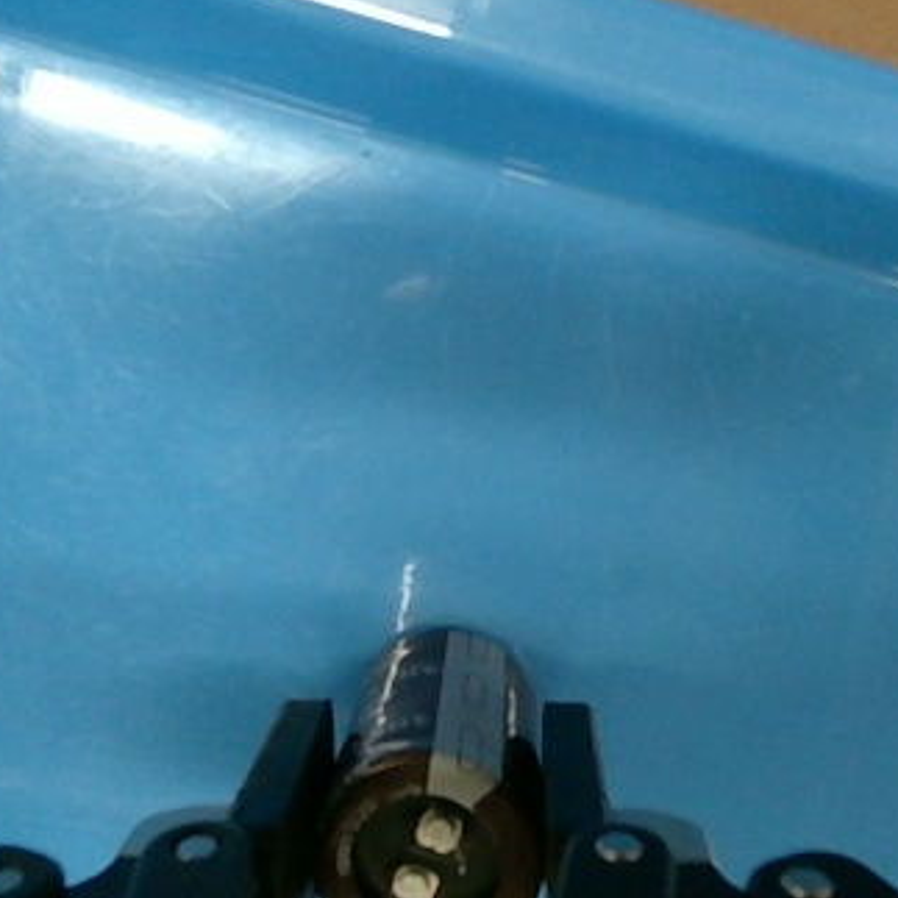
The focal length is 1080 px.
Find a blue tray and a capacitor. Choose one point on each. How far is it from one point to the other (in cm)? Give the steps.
Blue tray: at (23, 418), depth ≈ 16.8 cm
Capacitor: at (429, 788), depth ≈ 13.3 cm
Difference in the image plane ≈ 8.0 cm
Depth difference = 16.8 − 13.3 = 3.5 cm
Straight-line distance = √(difference in the image plane² + depth difference²) = √(8.0² + 3.5²) = 8.7 cm
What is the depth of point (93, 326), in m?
0.165
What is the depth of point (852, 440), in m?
0.172
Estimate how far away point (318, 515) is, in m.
0.172
